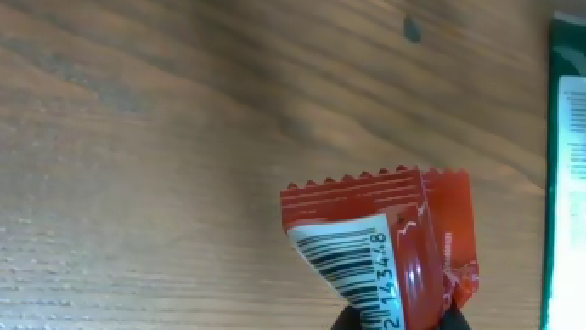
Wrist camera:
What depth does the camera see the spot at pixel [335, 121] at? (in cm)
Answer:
~28.4 centimeters
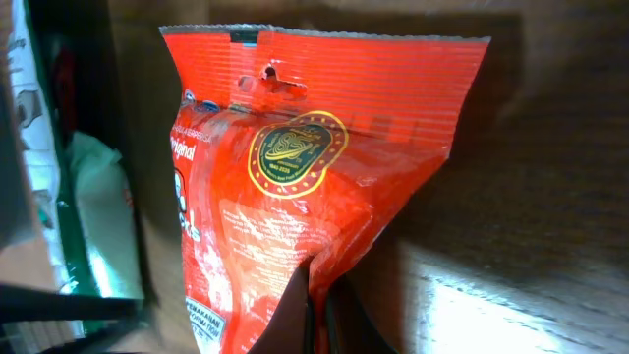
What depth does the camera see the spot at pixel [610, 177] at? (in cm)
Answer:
~7.0 centimeters
